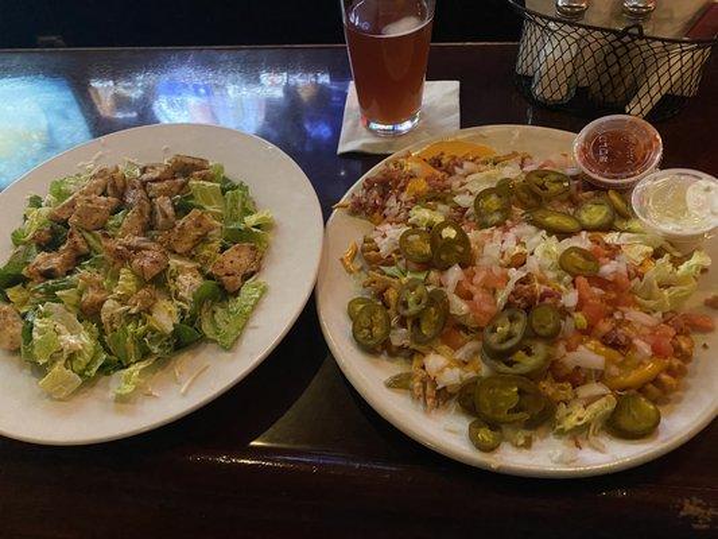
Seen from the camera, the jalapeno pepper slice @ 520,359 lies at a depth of 68.8 centimeters.
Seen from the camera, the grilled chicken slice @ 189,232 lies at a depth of 78.6 centimeters.
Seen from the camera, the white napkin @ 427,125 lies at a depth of 95.1 centimeters.
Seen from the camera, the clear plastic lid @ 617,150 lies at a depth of 82.2 centimeters.
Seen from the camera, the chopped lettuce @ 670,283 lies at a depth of 72.9 centimeters.
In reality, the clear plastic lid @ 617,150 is 7.6 centimeters wide.
